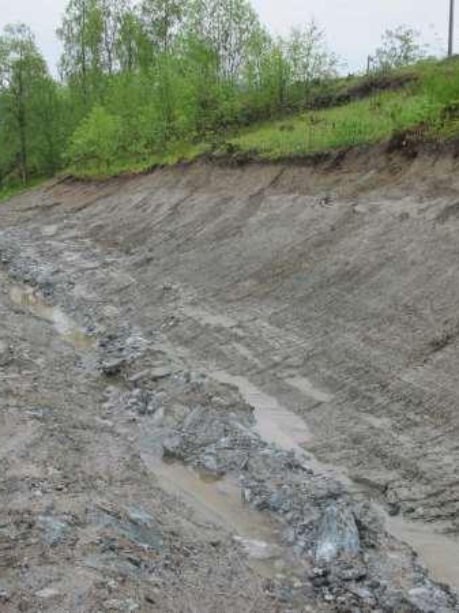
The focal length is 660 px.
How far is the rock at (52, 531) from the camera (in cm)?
492.8
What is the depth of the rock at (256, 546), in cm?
565.6
